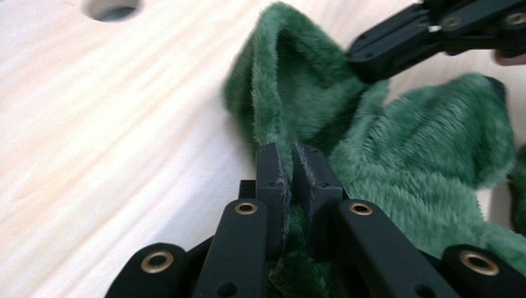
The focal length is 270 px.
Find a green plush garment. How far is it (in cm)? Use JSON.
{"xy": [417, 150], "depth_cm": 9.7}
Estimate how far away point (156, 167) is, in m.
0.18
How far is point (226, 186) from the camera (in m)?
0.17
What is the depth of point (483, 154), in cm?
11.0
